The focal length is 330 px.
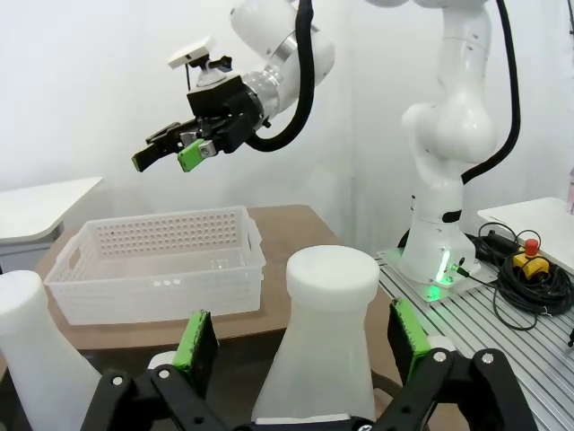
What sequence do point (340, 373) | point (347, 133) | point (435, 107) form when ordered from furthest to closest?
point (347, 133) > point (435, 107) > point (340, 373)

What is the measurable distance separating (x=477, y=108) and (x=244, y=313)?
1.787ft

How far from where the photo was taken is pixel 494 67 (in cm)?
127.3

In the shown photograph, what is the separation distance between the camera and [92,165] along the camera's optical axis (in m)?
1.20

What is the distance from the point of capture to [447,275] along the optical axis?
663 mm

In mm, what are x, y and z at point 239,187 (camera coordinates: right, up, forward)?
(-210, 143, 1422)

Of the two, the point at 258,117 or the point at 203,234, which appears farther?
the point at 203,234

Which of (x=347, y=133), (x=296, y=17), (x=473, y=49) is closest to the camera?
(x=296, y=17)

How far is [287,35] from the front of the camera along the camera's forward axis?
1.359 ft

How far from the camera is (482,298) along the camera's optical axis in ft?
2.05

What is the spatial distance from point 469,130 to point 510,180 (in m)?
1.37

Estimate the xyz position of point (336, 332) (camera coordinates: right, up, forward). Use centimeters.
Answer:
(2.4, -5.4, 14.9)

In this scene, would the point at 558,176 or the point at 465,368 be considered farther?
the point at 558,176

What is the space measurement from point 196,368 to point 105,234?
0.49m

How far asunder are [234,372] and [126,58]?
127.3cm

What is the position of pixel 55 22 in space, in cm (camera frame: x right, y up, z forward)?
(-97.3, 82.6, 92.9)

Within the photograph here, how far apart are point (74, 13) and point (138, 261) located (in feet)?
3.92

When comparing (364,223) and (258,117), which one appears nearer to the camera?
(258,117)

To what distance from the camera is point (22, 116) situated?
1.02 metres

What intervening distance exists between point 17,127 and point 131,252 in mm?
1125

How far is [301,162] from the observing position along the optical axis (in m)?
1.47

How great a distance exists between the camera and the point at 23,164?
1.09 meters

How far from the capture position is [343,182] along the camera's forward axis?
1.56 meters
